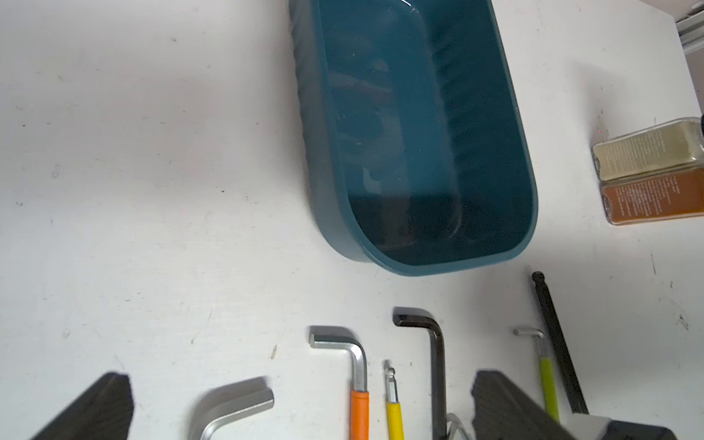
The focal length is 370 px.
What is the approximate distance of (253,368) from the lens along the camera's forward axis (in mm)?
233

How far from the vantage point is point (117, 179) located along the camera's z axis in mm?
206

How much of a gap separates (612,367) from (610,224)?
0.138m

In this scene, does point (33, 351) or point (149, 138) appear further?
point (149, 138)

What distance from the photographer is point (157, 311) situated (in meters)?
0.209

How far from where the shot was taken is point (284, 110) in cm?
26.8

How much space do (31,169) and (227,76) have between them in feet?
0.431

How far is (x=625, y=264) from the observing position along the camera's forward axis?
448 mm

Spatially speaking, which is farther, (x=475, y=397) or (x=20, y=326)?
(x=20, y=326)

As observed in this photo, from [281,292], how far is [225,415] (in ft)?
0.237

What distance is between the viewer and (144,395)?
20.2 centimetres

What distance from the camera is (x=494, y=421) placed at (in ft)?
0.318

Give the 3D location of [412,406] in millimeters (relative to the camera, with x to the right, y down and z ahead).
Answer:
(40, 122, 287)

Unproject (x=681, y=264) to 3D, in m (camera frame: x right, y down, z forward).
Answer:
(0.388, 0.045, 0.505)

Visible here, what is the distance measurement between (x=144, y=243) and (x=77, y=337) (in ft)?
0.183

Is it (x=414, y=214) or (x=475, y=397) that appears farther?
(x=414, y=214)

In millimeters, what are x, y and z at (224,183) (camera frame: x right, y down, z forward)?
(-87, -23, 238)

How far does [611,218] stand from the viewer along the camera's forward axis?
1.455ft

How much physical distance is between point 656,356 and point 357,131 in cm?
39.3

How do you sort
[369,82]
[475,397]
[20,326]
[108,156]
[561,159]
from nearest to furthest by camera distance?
[475,397]
[20,326]
[108,156]
[369,82]
[561,159]

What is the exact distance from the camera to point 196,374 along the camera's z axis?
21.6 cm

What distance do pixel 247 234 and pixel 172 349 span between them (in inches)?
3.01

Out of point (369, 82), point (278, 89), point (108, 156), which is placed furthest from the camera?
point (369, 82)
